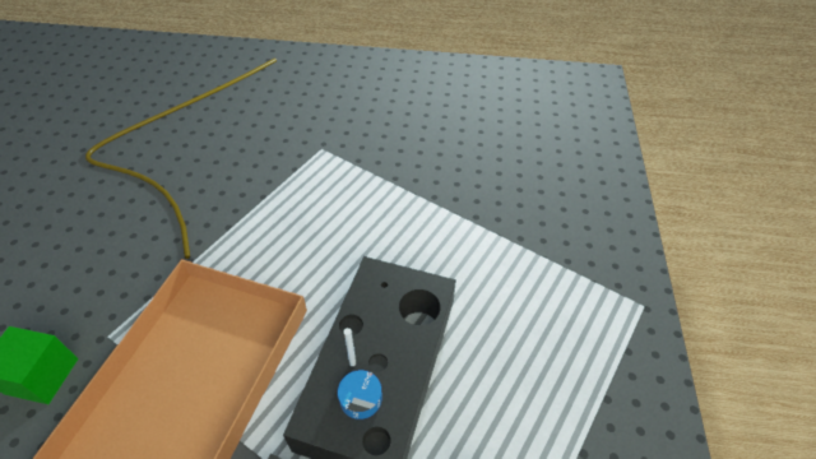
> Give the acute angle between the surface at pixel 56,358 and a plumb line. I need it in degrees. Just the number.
0
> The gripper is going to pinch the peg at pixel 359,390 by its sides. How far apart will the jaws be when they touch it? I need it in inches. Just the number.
1.5
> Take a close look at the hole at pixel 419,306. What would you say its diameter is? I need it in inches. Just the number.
1.7
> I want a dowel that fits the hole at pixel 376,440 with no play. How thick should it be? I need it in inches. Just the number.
1.0
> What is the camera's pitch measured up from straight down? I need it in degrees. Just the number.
40
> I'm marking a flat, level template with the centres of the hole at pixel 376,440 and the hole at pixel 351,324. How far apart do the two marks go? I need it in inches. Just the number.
4.5
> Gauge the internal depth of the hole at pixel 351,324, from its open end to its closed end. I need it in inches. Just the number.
0.3
